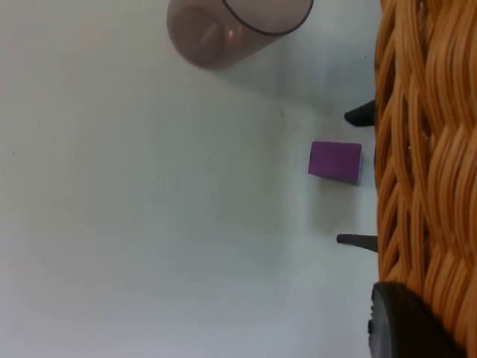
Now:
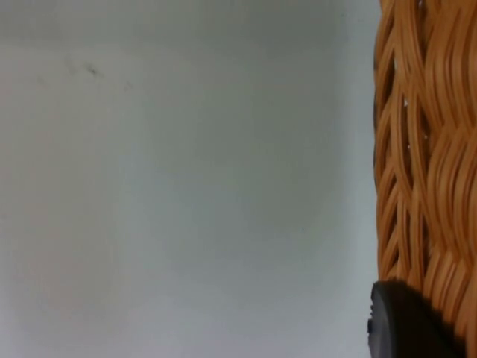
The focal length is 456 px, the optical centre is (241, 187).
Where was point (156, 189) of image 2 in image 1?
[295, 198]
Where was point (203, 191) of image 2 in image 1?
[321, 208]
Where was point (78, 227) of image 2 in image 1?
[250, 209]
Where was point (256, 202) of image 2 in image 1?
[351, 226]
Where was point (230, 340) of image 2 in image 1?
[322, 318]
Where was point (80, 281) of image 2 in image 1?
[245, 243]
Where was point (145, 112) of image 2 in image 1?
[298, 150]
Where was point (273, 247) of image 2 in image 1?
[358, 260]
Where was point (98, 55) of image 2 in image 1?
[280, 112]
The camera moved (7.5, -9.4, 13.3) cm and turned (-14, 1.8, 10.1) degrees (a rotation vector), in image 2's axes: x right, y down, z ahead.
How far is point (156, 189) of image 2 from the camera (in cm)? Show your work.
In image 1: (295, 198)
Lens distortion: small
Without the rotation = (295, 198) rotated by (14, -1.8, -10.1) degrees = (273, 77)
Disparity in x = 273 - 156 = 117 px
Pixels from centre = 273 - 241 = 32 px
Depth = (focal length × move right - pixels from centre × move ahead) / disparity = (456 × 7.5 - 32 × 13.3) / 117 = (3420 - 425.6) / 117 = 2994.4 / 117 = 25.6 cm
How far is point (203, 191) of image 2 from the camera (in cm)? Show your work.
In image 1: (321, 208)
Lens distortion: small
Without the rotation = (321, 208) rotated by (14, -1.8, -10.1) degrees = (300, 83)
Disparity in y = 83 - 191 = -108 px
Pixels from centre = 83 - 187 = -104 px
Depth = (focal length × move down - pixels from centre × move ahead) / disparity = (456 × (-9.4) - (-104) × 13.3) / (-108) = (-4286.4 - (-1383.2)) / (-108) = -2903.2 / (-108) = 26.9 cm
